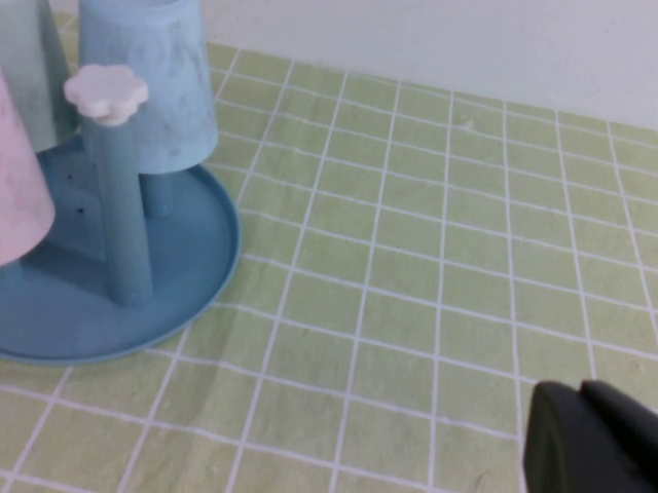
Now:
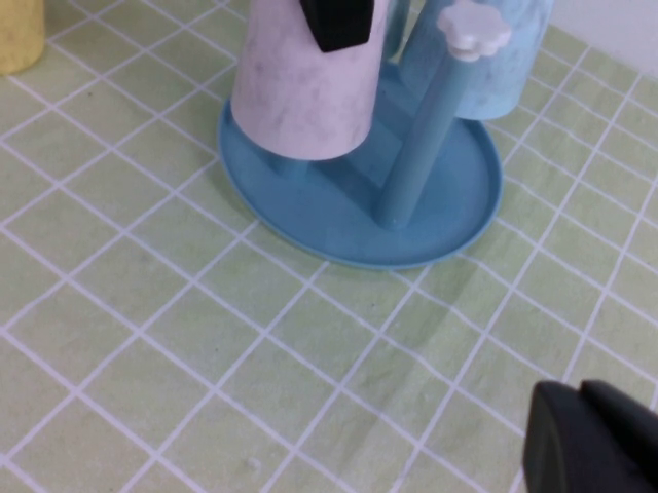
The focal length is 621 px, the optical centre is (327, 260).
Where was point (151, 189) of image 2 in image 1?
out of view
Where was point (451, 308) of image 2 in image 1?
[220, 363]
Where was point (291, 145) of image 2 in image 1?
out of view
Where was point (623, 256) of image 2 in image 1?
[373, 248]
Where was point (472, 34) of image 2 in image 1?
[103, 99]
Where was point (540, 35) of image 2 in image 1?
[202, 74]
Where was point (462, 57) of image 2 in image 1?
[106, 122]
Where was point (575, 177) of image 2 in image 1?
[310, 189]
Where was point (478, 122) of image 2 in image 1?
[201, 166]
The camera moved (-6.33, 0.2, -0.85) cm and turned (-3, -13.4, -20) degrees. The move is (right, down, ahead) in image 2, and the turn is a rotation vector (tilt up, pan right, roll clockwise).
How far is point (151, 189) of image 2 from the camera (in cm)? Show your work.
In image 1: out of view, so can't triangulate
Depth ≈ 36.2 cm
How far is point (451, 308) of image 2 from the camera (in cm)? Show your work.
In image 1: (220, 363)
Lens distortion: small
Corrected for the turn = (220, 363) rotated by (3, 13.4, 20) degrees = (341, 312)
Parallax in x = 341 - 451 = -110 px
Pixels from centre = 341 - 327 = 14 px
Depth = (focal length × move right - pixels from centre × move ahead) / parallax = (621 × (-6.33) - 14 × (-0.85)) / (-110) = (-3930.93 - (-11.9)) / (-110) = -3919.03 / (-110) = 35.6 cm
